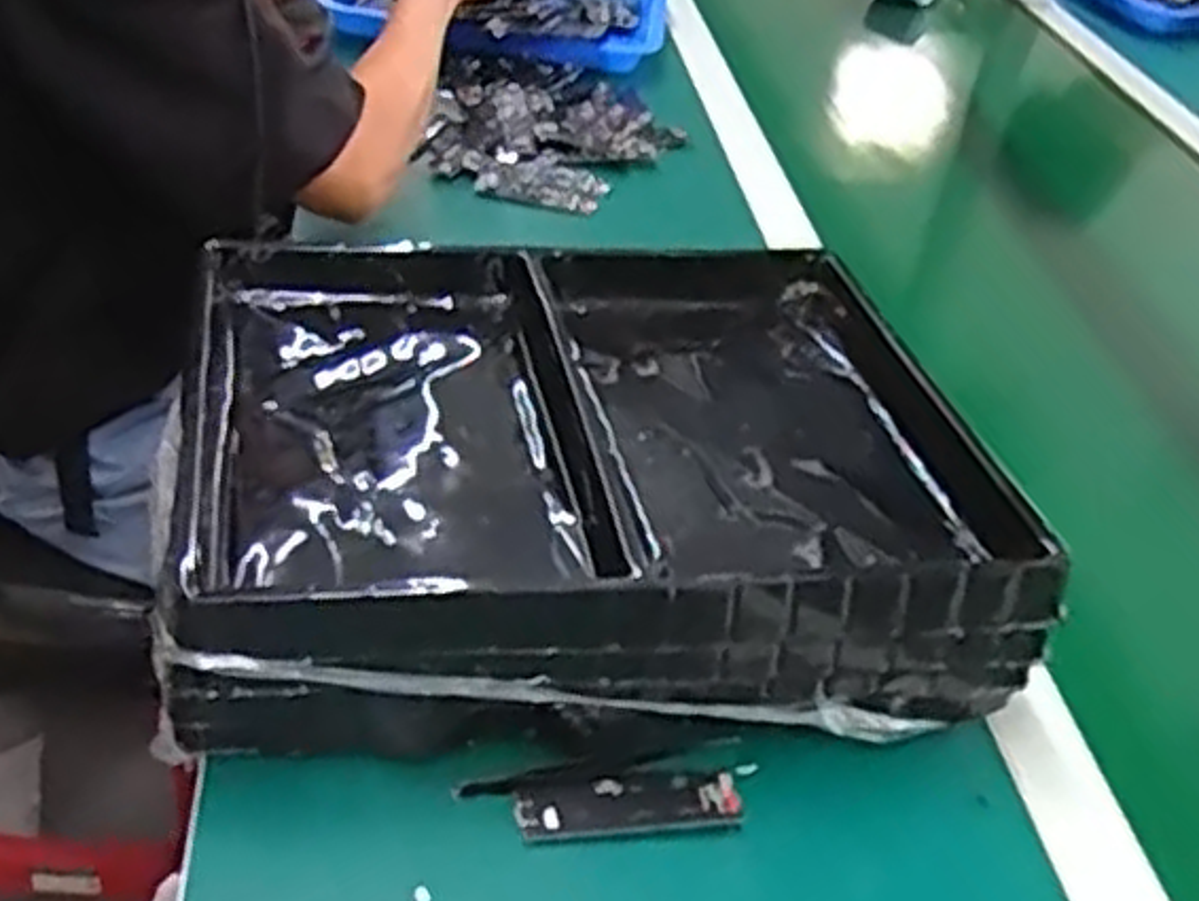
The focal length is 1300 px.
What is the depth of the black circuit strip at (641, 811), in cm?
53.0
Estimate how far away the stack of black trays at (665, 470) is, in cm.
65.5
